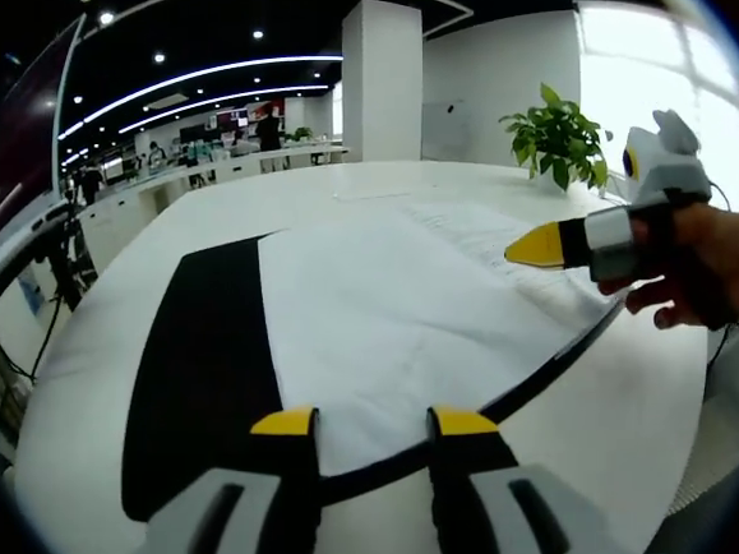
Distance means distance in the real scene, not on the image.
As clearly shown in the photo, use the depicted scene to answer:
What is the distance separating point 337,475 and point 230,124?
534.9cm

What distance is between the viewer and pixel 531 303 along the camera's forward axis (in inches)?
7.09

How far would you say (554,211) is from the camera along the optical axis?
0.477m

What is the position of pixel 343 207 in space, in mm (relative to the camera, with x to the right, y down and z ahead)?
(-42, -115, 431)

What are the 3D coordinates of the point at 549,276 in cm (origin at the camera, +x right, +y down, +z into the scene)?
(16.8, -0.2, 21.1)

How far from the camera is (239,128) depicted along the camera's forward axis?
396.9 cm

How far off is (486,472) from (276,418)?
0.079 metres

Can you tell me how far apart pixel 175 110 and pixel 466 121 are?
6.611 meters

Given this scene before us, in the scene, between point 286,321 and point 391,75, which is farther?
point 391,75

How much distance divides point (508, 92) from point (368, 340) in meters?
3.208

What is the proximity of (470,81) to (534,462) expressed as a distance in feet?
12.140

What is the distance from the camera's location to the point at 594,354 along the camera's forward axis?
141 mm

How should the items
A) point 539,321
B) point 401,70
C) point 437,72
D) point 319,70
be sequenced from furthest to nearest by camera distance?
point 319,70
point 437,72
point 401,70
point 539,321

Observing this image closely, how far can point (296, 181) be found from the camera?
0.697 meters

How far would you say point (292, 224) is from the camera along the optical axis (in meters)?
0.367

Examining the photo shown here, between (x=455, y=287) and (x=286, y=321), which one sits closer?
(x=286, y=321)

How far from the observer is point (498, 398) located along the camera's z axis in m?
0.122

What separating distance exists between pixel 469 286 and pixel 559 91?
2828mm

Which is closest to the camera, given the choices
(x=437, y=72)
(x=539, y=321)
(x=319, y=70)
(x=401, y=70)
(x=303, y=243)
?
(x=539, y=321)

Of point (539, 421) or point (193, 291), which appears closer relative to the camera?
point (539, 421)

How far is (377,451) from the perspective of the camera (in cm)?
10.2

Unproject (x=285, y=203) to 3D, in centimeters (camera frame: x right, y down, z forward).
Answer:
(-16.0, -14.0, 48.0)

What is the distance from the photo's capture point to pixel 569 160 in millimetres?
593
